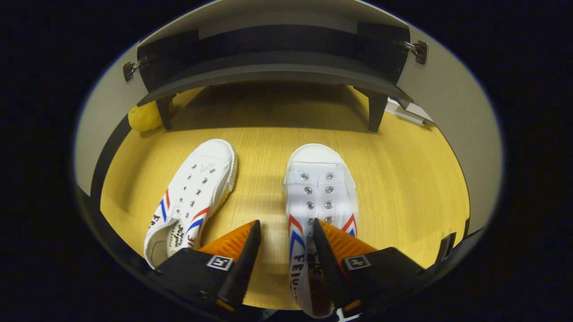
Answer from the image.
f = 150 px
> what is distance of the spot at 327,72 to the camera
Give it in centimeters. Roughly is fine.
roughly 14 cm
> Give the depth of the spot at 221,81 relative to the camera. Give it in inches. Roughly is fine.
roughly 6 in
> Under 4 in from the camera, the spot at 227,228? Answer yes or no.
no
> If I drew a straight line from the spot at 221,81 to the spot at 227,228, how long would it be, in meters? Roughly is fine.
roughly 0.21 m
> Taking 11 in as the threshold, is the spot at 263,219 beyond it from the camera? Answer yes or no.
no
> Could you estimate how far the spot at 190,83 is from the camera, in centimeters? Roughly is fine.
roughly 14 cm
